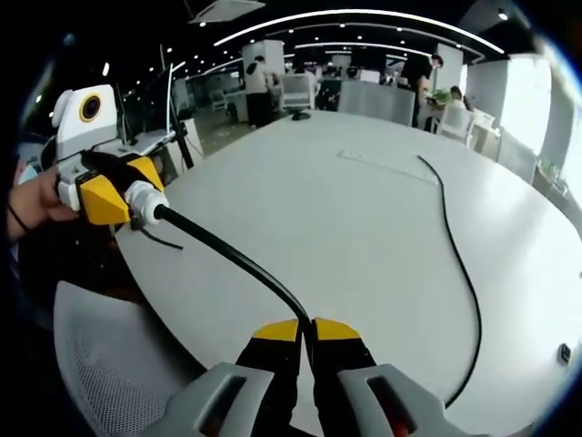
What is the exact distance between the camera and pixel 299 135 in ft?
2.287

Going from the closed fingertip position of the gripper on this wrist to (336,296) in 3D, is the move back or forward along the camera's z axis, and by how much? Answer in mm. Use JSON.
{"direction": "forward", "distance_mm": 118}

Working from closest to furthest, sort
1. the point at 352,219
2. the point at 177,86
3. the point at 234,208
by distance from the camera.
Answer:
1. the point at 352,219
2. the point at 234,208
3. the point at 177,86

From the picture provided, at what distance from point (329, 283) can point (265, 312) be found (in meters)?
0.097

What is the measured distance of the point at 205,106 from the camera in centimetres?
397.5

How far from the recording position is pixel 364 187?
41.7 centimetres

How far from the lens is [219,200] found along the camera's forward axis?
0.419 m

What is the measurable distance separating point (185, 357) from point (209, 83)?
5705mm

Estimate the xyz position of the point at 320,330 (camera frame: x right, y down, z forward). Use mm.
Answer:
(11, 54, 90)

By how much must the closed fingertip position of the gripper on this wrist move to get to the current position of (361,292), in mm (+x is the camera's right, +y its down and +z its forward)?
(81, 29, 118)

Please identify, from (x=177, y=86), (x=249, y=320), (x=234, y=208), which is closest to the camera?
(x=249, y=320)

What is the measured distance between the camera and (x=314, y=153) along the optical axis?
559 mm

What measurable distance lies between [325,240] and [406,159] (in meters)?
0.429

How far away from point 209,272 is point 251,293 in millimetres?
85

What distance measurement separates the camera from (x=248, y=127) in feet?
10.898

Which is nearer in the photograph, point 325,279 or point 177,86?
point 325,279

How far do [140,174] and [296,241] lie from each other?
0.253 m

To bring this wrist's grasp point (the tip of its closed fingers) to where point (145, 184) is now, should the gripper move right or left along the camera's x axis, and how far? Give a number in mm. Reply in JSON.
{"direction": "left", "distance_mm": 97}

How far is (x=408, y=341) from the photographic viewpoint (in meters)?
0.182

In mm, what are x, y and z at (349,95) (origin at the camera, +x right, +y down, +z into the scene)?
(294, -770, 915)

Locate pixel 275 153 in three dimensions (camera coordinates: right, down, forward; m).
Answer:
(-0.077, -0.230, 0.577)

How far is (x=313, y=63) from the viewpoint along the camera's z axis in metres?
2.606

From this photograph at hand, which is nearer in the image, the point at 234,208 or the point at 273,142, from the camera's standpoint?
the point at 234,208

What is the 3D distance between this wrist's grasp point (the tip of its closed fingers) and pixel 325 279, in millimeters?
142

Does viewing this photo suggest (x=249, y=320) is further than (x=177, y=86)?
No

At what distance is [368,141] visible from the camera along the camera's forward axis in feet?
2.054

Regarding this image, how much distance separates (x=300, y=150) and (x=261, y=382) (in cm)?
60.9
